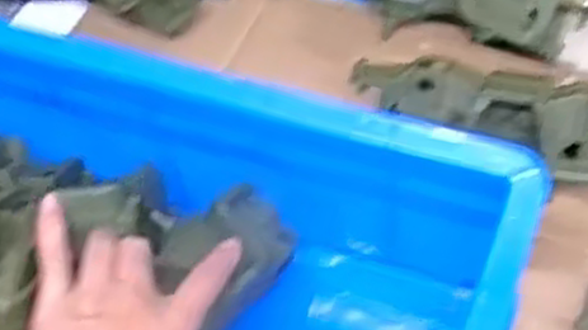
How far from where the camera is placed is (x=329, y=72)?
70.6 centimetres

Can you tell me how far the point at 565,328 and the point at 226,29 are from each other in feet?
1.15

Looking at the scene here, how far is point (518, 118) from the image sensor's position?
590 mm

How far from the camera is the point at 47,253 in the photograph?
453 millimetres

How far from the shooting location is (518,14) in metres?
0.64

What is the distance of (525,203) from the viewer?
0.46 m

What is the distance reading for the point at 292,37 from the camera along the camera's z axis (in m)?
0.73

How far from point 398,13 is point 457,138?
229mm

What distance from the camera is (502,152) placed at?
0.48 m

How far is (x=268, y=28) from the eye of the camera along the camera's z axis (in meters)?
0.74

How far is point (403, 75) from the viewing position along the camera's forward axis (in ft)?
1.99

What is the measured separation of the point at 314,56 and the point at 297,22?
0.131ft

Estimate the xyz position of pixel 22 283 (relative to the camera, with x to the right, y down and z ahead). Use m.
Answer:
(-0.131, 0.058, 0.468)

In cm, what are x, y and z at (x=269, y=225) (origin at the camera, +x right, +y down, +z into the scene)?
(-1.5, 3.7, 58.6)

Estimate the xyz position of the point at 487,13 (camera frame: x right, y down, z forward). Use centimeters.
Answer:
(13.2, -10.4, 64.1)

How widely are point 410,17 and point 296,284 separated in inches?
8.97

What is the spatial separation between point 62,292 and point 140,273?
0.04 meters

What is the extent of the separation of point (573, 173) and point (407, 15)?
18.4 cm
